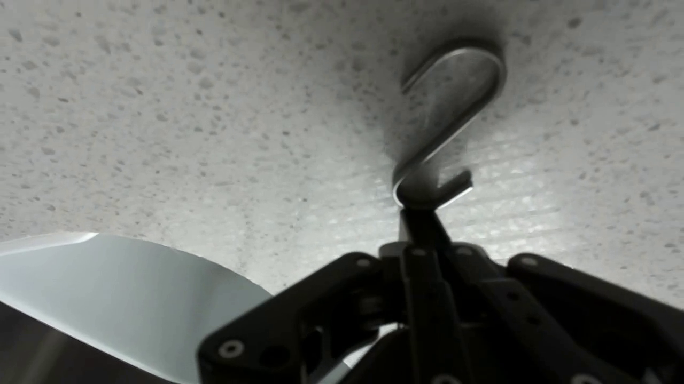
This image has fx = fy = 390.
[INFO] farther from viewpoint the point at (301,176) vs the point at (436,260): the point at (301,176)
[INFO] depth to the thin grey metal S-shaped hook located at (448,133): 13 cm
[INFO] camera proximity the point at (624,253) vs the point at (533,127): the point at (533,127)
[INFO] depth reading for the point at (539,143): 14 cm
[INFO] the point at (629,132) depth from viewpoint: 13 cm
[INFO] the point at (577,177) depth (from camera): 15 cm
